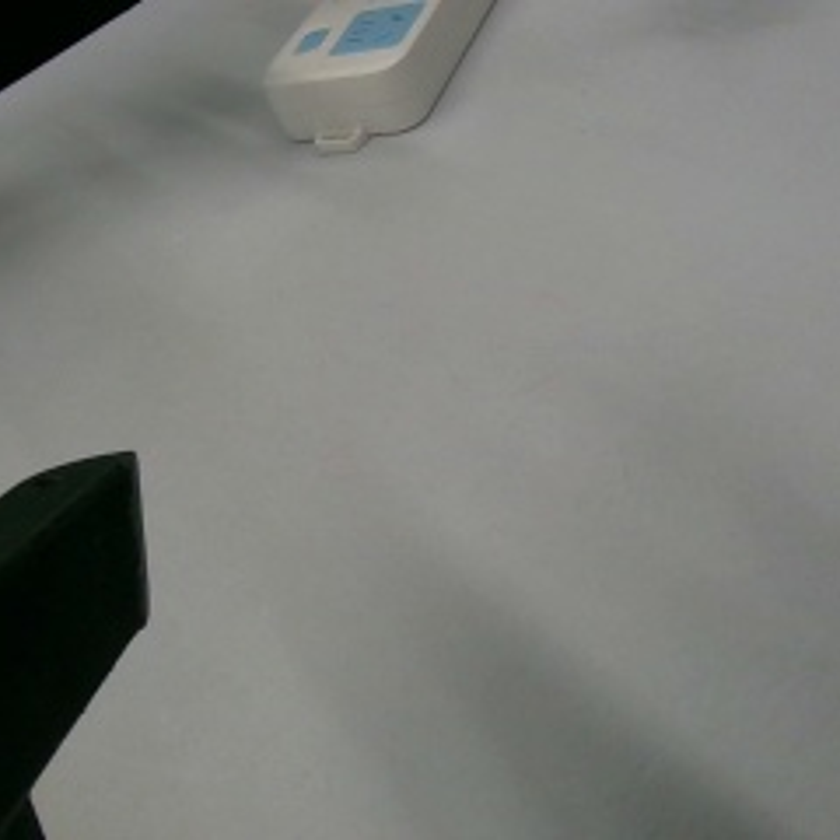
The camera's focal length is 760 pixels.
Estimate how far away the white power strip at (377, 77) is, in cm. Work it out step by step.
Real size ≈ 7.4 cm
Edges: (267, 77), (446, 77)
Apparent size = 446 − 267 = 179 px
Depth = focal length × real size / apparent size = 760 × 7.4 / 179 = 31.4 cm
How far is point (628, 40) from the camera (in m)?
0.295
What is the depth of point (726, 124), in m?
0.244
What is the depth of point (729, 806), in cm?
13.3
